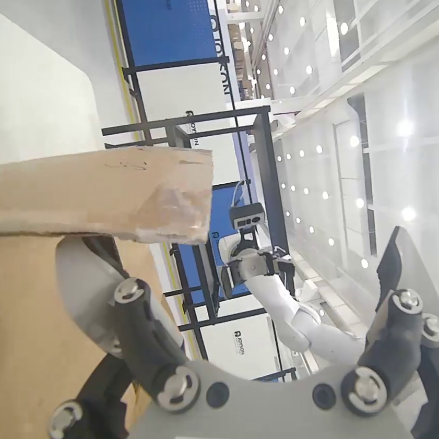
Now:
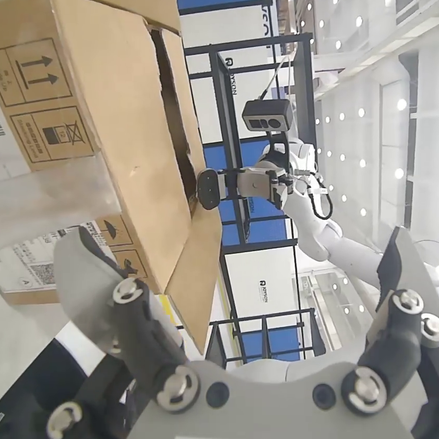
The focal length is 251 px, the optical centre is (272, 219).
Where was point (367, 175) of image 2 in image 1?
[331, 206]
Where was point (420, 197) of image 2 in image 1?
[383, 224]
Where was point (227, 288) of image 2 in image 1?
[200, 342]
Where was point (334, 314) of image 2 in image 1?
[315, 351]
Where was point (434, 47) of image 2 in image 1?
[377, 90]
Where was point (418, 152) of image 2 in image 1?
[375, 183]
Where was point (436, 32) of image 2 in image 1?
[378, 77]
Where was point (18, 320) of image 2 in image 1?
out of view
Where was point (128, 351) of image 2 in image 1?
on the gripper
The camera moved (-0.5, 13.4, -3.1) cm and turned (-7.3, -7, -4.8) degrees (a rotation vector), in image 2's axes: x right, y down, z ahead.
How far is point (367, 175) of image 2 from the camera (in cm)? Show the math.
Match in image 1: (331, 206)
Lens distortion: small
With the camera's turn undone = (331, 206) rotated by (7.3, 7, 4.8) degrees = (368, 179)
Shift in y = 179 − 175 = 4 px, too small to triangulate
Estimated depth ≈ 572.5 cm
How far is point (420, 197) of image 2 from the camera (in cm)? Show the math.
Match in image 1: (383, 224)
Lens distortion: small
With the camera's turn undone = (383, 224) rotated by (7.3, 7, 4.8) degrees = (423, 202)
Shift in y = 202 − 197 = 5 px, too small to triangulate
Estimated depth ≈ 473.0 cm
